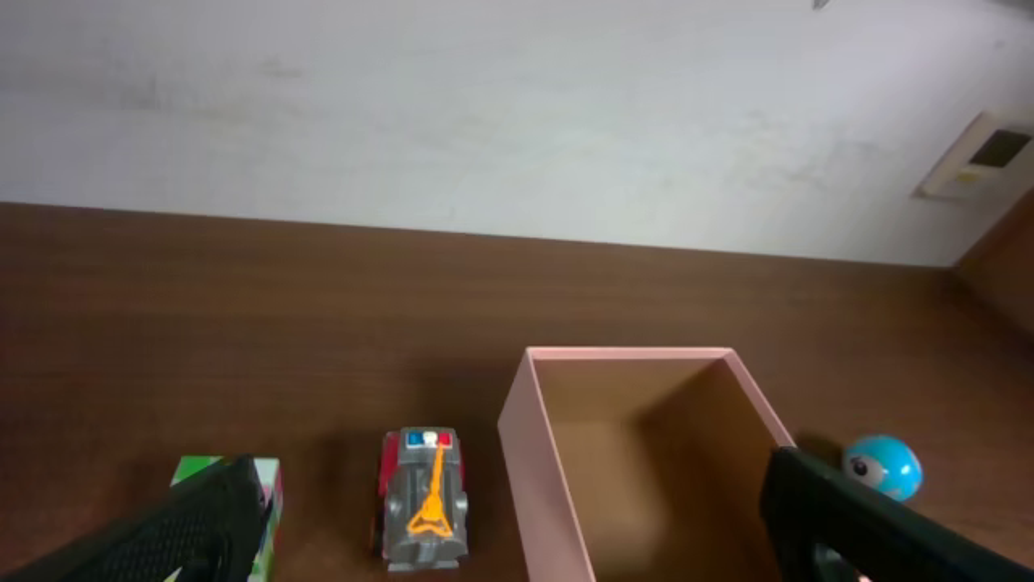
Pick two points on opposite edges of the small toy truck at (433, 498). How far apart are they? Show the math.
True size ≈ 5.7 cm
Endpoints: (378, 498), (466, 498)
Apparent size = 466 - 378 = 88 px
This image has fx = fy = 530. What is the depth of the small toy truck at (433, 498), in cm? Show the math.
Distance = focal length * true size / apparent size = 530 * 5.7 / 88 = 34.3 cm
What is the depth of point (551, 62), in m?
0.531
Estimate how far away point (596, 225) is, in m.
0.693
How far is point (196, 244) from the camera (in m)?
0.527
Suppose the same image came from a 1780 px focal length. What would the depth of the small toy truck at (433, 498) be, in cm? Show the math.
Distance = focal length * true size / apparent size = 1780 * 5.7 / 88 = 115.3 cm
